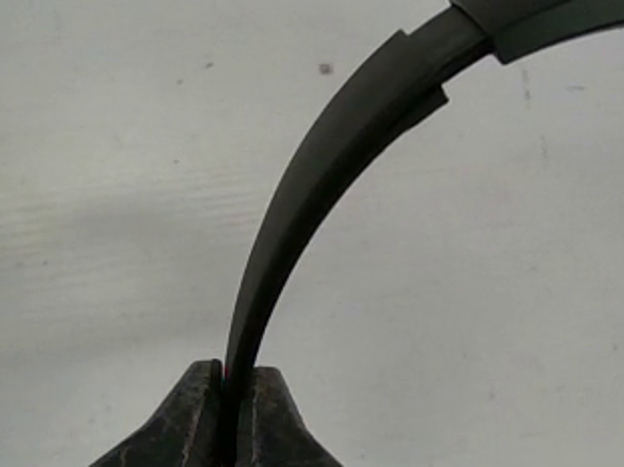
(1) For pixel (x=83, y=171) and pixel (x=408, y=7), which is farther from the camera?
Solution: pixel (x=408, y=7)
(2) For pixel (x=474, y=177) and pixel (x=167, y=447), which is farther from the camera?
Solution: pixel (x=474, y=177)
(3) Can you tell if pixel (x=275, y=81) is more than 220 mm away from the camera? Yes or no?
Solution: yes
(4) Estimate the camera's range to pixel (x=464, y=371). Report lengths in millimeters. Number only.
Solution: 391
